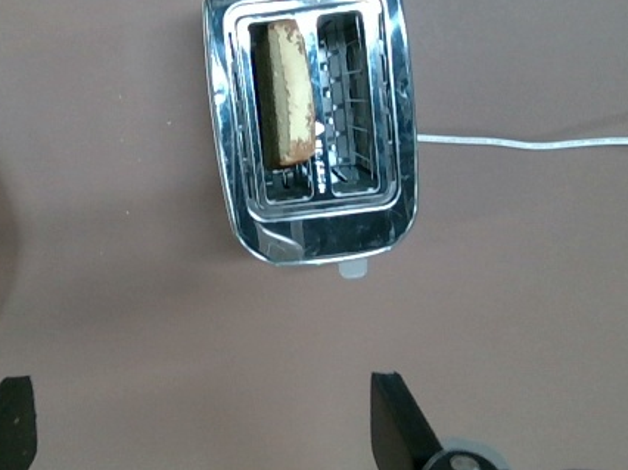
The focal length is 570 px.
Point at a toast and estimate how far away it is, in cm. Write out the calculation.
Location: (288, 93)
Opposite edges: (284, 21), (299, 162)
Apparent size = sqrt((299 - 284)^2 + (162 - 21)^2) = 142 px
True size ≈ 10.1 cm
Distance from the camera = focal length * true size / apparent size = 570 * 10.1 / 142 = 40.5 cm
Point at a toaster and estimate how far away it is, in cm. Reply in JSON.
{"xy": [394, 102], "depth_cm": 43.5}
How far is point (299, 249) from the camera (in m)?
0.451
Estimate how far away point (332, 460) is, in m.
0.676
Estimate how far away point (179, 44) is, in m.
0.610
